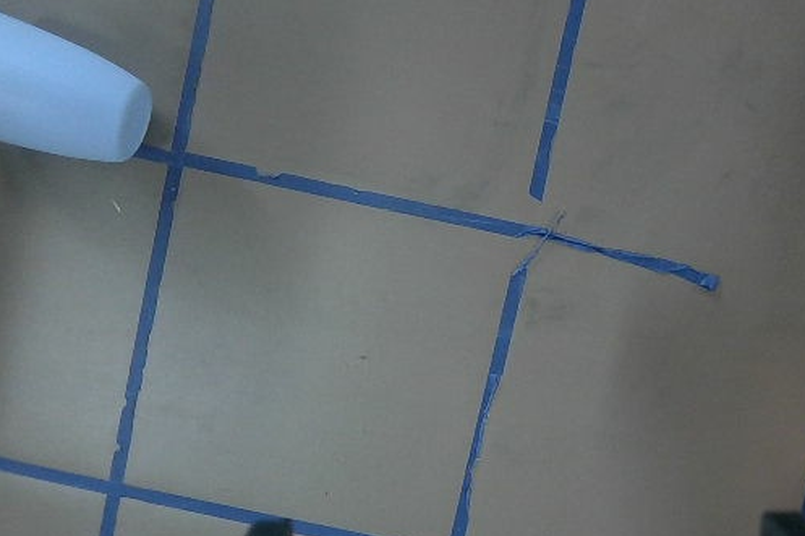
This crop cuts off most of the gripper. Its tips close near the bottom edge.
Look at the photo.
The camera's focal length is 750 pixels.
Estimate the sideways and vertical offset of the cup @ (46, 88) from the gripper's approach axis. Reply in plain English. Move the gripper 26.1 centimeters to the left and 13.0 centimeters up.
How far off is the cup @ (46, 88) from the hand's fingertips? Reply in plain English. The gap is 41.3 centimeters.
